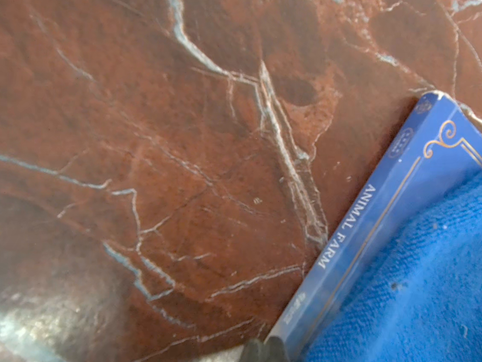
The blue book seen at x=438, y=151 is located 0.097 meters from the end effector's fingertips.
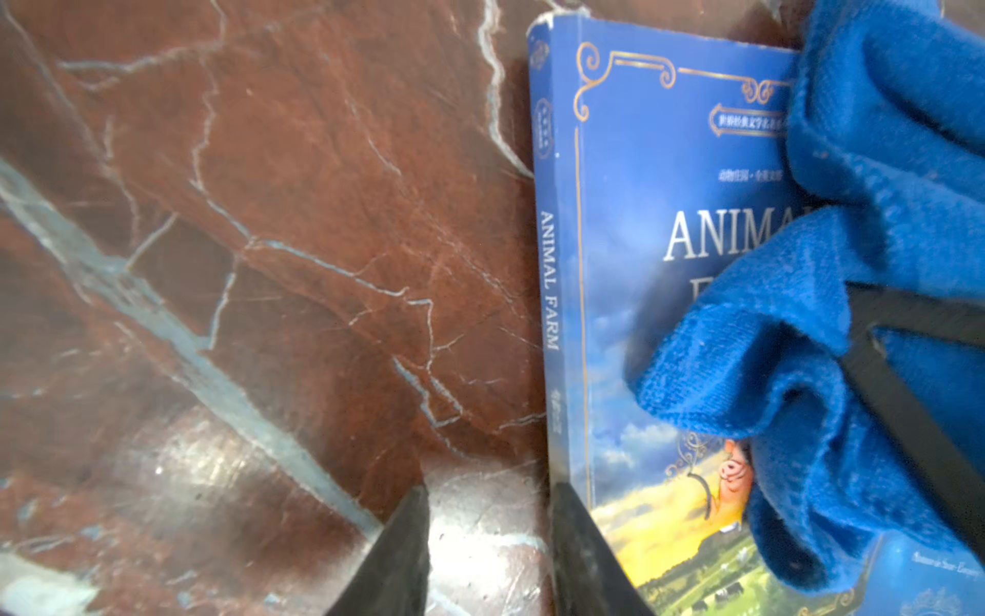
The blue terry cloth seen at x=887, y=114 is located 0.156 meters from the end effector's fingertips.
